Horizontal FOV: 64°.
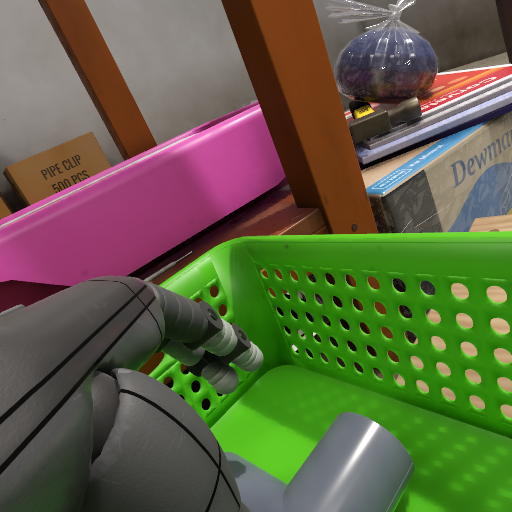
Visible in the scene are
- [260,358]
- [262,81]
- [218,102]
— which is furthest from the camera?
[218,102]

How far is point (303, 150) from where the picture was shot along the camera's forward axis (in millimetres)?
346

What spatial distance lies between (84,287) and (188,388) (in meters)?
0.182

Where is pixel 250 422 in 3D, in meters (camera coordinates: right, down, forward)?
(-0.004, 0.106, 0.261)

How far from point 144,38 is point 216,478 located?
7.666 feet

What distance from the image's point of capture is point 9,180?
1.689m

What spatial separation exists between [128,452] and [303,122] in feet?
1.038

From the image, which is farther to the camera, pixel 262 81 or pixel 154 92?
pixel 154 92

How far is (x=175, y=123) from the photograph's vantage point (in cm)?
217.2

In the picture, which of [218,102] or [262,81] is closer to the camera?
[262,81]

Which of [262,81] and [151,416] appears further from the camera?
[262,81]

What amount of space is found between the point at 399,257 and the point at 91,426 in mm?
156

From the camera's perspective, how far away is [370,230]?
0.398 metres

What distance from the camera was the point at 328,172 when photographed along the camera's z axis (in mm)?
362

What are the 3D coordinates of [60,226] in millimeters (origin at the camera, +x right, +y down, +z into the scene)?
(-159, -24, 332)

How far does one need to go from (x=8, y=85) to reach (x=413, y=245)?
2.087m

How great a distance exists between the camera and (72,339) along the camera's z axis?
7.3 centimetres

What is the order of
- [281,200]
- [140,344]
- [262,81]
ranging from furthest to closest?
[281,200]
[262,81]
[140,344]

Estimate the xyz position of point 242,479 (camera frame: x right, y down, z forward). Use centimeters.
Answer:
(-0.6, 9.7, 17.7)

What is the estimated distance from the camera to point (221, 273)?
28.5 centimetres

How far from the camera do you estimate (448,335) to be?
0.186 metres

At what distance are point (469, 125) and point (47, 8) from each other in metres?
0.649

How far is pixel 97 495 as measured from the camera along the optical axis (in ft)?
0.219
